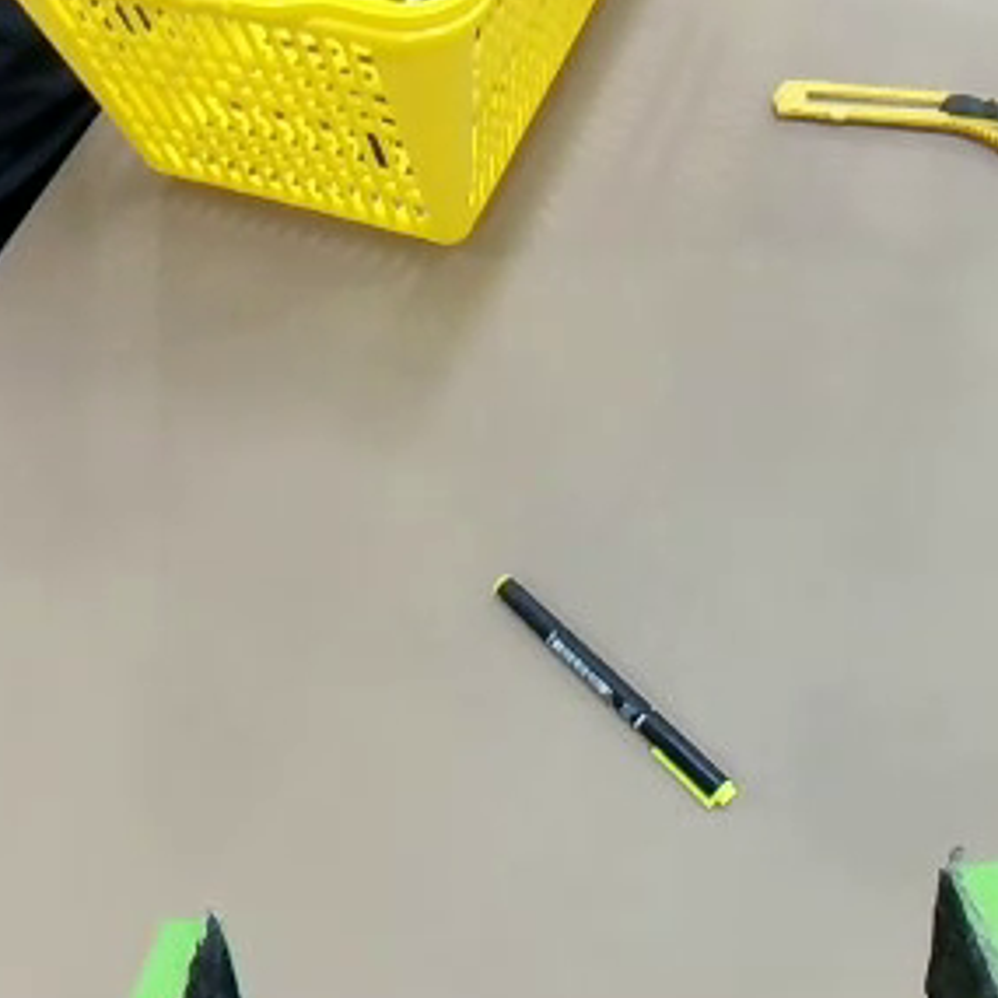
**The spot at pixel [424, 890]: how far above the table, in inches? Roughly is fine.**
About 0 inches.

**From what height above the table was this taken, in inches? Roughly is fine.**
About 20 inches.

